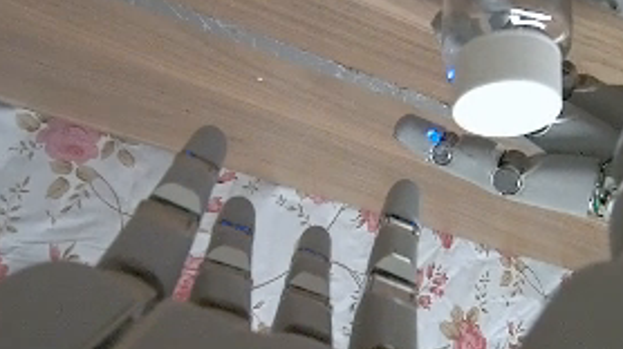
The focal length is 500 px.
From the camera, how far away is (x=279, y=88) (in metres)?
0.432

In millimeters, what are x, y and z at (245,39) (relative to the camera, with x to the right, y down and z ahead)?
(-46, -90, 379)

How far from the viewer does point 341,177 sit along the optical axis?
579 mm

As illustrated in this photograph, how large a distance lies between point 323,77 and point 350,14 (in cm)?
7.7

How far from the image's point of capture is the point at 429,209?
61.3 cm

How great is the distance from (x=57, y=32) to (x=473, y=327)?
1.904ft

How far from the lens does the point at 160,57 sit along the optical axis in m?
0.424

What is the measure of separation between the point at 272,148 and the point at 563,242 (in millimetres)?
408

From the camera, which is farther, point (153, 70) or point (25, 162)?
point (25, 162)

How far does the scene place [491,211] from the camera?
58.4cm

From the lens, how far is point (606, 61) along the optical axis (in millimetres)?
319

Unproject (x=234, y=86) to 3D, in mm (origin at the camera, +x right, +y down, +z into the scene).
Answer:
(-64, -69, 443)

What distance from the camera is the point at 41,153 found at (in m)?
0.579

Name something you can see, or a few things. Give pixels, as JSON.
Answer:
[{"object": "white cap", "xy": [507, 101]}]

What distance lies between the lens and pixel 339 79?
1.318 feet

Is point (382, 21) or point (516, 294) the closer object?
point (382, 21)

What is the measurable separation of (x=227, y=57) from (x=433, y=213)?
1.110 feet

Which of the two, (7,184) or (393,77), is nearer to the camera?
(393,77)
